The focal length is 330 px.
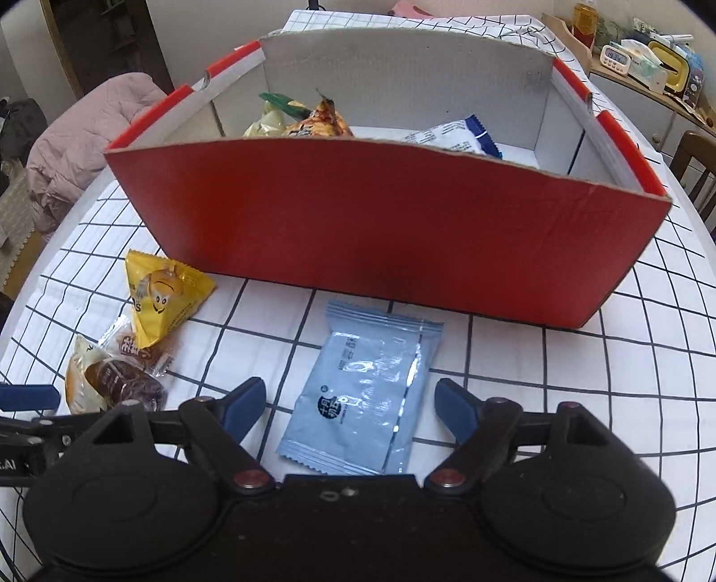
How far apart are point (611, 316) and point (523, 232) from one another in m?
0.125

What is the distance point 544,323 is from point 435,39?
0.804 feet

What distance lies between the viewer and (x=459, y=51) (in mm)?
215

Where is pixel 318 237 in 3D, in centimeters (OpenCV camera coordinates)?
(-1.6, -3.2, 15.5)

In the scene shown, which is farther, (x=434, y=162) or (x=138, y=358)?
(x=138, y=358)

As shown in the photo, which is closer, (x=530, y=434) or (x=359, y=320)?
(x=530, y=434)

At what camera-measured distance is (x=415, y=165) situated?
0.104m

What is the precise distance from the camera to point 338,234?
0.491 ft

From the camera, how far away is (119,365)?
15.2 centimetres

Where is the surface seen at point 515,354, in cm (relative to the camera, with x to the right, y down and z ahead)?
(9.2, 2.8, 16.9)

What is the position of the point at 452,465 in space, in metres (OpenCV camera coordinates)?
(0.021, 0.033, 0.061)

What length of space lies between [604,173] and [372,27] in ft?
0.731

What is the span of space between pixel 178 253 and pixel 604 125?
0.279m

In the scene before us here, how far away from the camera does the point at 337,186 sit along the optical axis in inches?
4.81

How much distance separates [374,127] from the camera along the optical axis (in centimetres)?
30.2

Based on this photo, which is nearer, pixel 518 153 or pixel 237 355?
pixel 237 355

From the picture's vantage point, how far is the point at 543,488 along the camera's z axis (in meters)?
0.048

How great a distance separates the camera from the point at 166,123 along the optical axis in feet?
0.554

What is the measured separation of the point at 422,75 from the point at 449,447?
0.961ft

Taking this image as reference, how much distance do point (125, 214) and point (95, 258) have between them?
0.058 meters

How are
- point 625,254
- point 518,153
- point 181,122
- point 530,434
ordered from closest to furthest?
point 530,434
point 625,254
point 181,122
point 518,153

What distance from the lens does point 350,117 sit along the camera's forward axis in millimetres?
298

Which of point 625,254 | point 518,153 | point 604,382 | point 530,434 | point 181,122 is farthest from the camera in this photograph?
point 518,153
